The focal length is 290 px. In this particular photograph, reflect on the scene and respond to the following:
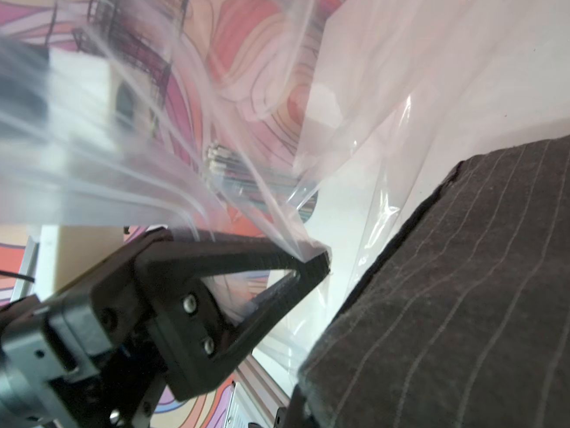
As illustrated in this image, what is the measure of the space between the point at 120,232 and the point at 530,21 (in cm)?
38.4

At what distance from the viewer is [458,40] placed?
13.39 inches

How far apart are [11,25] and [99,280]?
59.0 centimetres

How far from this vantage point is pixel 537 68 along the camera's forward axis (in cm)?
24.9

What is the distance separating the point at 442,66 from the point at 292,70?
41.4 cm

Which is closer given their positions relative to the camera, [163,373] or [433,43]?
[163,373]

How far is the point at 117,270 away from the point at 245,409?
536 millimetres

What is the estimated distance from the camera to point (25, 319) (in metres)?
0.105

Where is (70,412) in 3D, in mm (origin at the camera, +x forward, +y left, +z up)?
(106, 72, -63)

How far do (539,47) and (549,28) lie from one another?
0.017m

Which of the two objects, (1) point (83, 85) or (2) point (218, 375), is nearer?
(1) point (83, 85)

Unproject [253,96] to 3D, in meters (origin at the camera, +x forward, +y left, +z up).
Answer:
(0.664, 0.063, 0.236)

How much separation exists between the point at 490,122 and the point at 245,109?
1.614 ft

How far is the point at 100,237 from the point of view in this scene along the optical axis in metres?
0.134

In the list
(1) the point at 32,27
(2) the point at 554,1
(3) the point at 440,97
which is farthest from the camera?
(1) the point at 32,27

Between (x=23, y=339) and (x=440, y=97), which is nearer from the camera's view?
(x=23, y=339)

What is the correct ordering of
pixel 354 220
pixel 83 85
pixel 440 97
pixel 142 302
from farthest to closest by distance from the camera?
pixel 354 220, pixel 440 97, pixel 142 302, pixel 83 85

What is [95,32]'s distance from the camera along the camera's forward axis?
1.774ft

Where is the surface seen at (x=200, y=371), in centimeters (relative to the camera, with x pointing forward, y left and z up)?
(13.4, 3.7, -6.6)

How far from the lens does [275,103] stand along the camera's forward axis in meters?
0.683

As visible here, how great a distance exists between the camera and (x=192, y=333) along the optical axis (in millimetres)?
132

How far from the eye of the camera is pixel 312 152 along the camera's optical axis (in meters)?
0.595

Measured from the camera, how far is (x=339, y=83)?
57.4cm
